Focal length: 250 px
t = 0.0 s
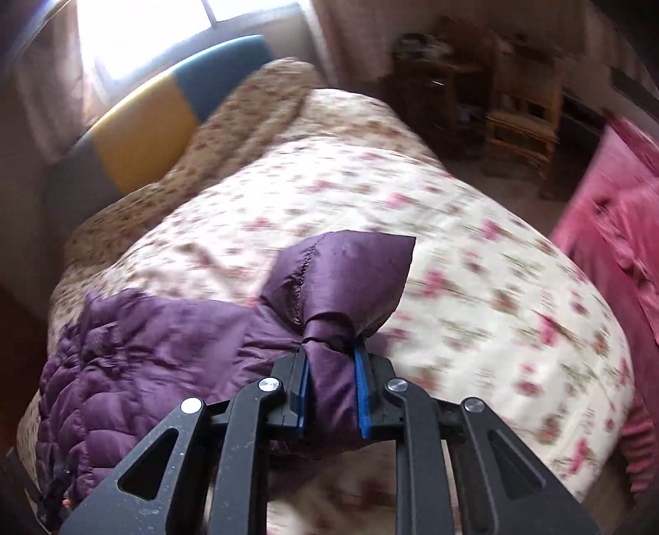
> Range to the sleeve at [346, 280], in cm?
11.4 centimetres
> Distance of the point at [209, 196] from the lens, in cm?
56.4 centimetres
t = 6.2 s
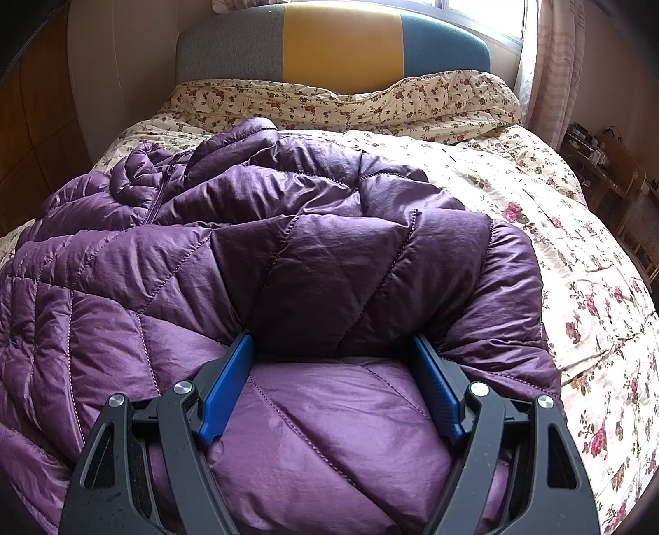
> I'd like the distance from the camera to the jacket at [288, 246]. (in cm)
10.4 centimetres
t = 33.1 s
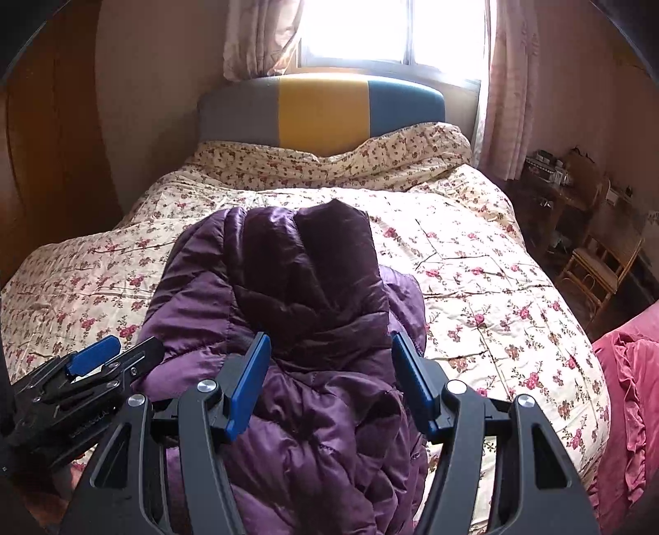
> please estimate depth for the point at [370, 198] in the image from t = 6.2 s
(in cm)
14.5 centimetres
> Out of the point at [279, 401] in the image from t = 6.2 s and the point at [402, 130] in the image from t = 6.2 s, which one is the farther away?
The point at [402, 130] in the image from t = 6.2 s
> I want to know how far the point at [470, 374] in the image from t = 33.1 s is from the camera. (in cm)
24.5 centimetres
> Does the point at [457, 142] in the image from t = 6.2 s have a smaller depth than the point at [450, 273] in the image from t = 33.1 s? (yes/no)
No
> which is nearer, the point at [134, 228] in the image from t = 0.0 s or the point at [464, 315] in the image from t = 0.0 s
The point at [464, 315] in the image from t = 0.0 s
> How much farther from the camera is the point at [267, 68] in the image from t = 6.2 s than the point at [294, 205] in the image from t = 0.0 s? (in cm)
20.1 centimetres
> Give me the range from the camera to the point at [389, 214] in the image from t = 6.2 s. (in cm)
13.6 centimetres
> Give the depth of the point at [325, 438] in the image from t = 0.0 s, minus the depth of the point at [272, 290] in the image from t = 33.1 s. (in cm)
-9.8 centimetres
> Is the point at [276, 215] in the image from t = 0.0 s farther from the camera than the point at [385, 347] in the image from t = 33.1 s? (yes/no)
Yes
